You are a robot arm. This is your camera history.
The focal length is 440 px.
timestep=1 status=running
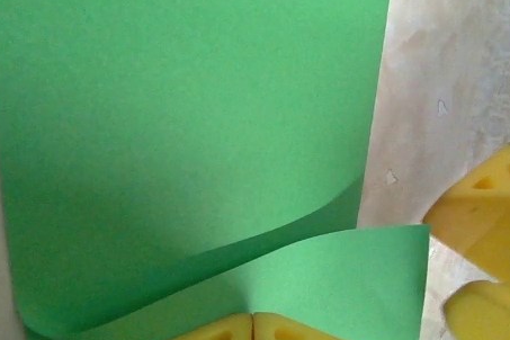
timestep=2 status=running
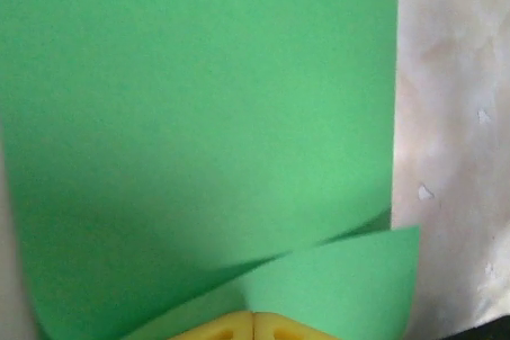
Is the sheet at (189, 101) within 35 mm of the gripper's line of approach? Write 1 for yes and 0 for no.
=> 0
